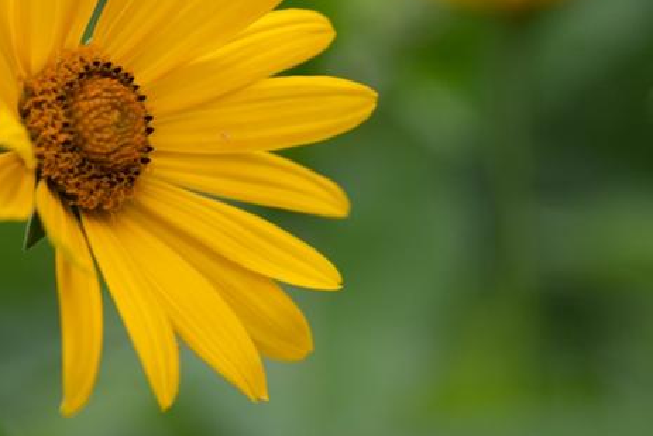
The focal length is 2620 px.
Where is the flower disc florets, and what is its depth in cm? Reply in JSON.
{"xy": [88, 130], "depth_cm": 31.2}
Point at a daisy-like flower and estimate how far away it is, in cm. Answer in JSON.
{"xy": [141, 120], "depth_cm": 32.3}
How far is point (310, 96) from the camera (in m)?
0.319
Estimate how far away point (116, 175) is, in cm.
31.9
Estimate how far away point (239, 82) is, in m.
0.316
